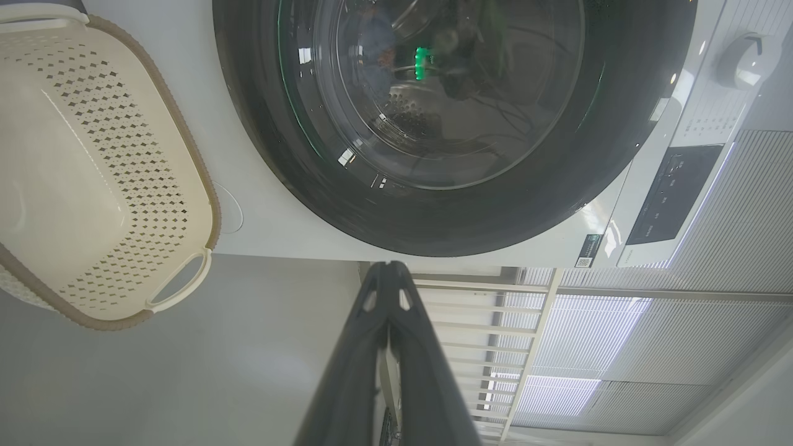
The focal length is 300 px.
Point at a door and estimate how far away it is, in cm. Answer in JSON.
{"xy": [434, 217], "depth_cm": 39.5}
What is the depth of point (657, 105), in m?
0.267
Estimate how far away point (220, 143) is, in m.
0.416
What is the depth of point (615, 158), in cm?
30.9
